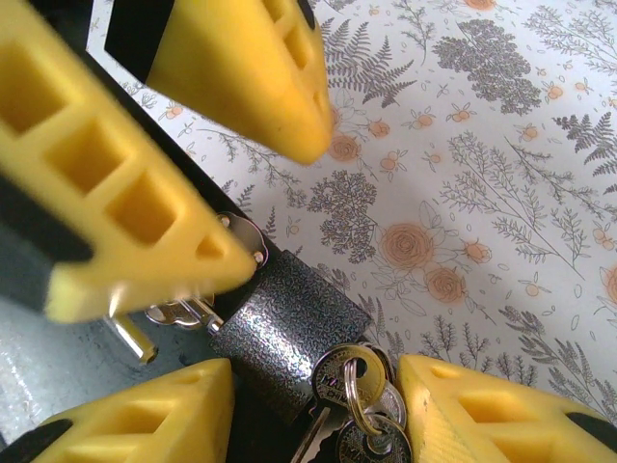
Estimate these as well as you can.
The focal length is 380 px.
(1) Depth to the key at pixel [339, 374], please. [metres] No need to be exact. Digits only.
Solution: 0.10
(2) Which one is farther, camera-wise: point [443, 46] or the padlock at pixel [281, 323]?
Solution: point [443, 46]
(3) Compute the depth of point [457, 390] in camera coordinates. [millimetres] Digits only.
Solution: 72
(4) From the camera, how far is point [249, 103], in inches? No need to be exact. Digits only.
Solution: 4
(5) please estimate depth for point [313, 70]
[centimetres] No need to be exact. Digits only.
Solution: 11
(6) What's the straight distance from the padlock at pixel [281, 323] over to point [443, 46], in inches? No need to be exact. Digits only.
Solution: 15
